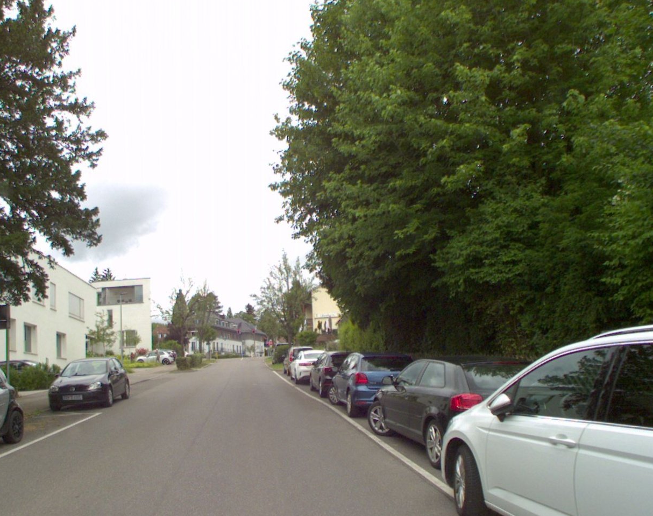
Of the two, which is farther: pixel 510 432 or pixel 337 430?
pixel 337 430

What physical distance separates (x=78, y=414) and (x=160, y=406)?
7.05 ft

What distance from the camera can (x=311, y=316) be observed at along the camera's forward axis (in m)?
72.5

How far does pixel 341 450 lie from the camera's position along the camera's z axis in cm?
746

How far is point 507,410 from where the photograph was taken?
4163 millimetres

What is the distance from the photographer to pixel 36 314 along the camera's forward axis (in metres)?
31.6

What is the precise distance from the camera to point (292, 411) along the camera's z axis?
12.0 metres

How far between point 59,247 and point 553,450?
45.9ft

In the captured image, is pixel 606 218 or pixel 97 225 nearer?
pixel 606 218

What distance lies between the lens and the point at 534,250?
11.3 metres

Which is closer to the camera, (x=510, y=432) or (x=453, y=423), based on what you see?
(x=510, y=432)

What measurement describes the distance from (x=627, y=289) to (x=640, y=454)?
265 inches

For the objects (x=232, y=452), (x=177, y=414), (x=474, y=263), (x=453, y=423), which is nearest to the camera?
(x=453, y=423)

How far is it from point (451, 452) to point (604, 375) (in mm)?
2125

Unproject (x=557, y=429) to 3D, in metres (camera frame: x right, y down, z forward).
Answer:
(1.45, 1.10, 3.54)

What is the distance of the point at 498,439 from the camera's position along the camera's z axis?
4133 millimetres

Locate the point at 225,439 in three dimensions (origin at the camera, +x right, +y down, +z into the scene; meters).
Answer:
(-1.67, 2.93, 8.08)

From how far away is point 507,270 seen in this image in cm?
1153

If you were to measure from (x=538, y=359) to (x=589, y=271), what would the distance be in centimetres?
653

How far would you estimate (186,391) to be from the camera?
17518 mm

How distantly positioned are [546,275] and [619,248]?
1.77m

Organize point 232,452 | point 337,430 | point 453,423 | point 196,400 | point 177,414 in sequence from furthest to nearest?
point 196,400 > point 177,414 > point 337,430 > point 232,452 > point 453,423

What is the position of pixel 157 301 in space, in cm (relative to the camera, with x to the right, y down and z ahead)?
(-1272, 309, 3743)
